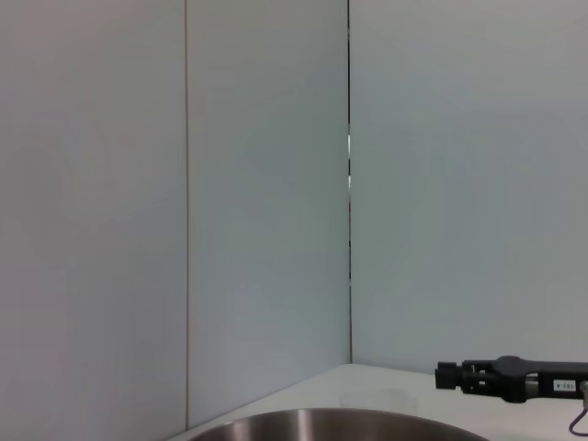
For the spot at pixel (x=494, y=154) and the spot at pixel (x=95, y=301), how much farther from the camera is the first? [centimetres] Roughly is fine. Answer in a sentence.
Answer: The extra depth of the spot at pixel (x=494, y=154) over the spot at pixel (x=95, y=301) is 29 cm.
Distance from the spot at pixel (x=95, y=301) to the spot at pixel (x=136, y=150)? [centimetres] Roughly is fine. Answer in a sentence.
Answer: Going straight from the spot at pixel (x=136, y=150) to the spot at pixel (x=95, y=301) covers 16 cm.
What's the z-distance of the spot at pixel (x=273, y=44) from the camera? [centimetres] Roughly is fine. Answer in a sentence.
Answer: Along the camera's viewing axis, the spot at pixel (x=273, y=44) is 81 cm out.
Is it the case that the spot at pixel (x=136, y=150) is closer to the camera than the spot at pixel (x=526, y=96)?
Answer: yes
Distance of the spot at pixel (x=196, y=120) from the lens? [centimetres] Roughly is fine. Answer in a sentence.
Answer: The spot at pixel (x=196, y=120) appears at a camera distance of 67 cm.
what's the real distance the spot at pixel (x=494, y=154) to the spot at pixel (x=169, y=264)
[centimetres] Roughly is fine. Answer in a sentence.
Answer: The distance separating the spot at pixel (x=494, y=154) and the spot at pixel (x=169, y=264) is roughly 51 cm.
The spot at pixel (x=169, y=264) is how far from the camera? [centimetres] Roughly is fine. Answer in a sentence.
Answer: The distance between the lens and the spot at pixel (x=169, y=264) is 63 cm.
